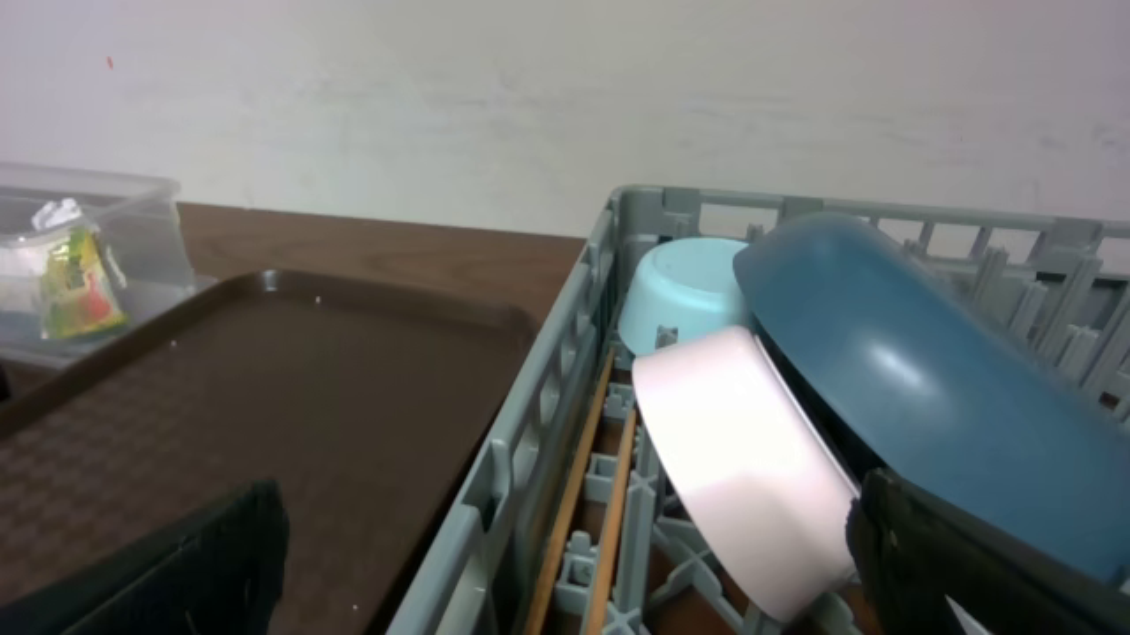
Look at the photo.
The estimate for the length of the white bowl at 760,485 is ten centimetres.
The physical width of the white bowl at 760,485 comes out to five centimetres.
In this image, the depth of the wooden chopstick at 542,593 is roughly twenty-five centimetres.
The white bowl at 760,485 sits nineteen centimetres from the camera.
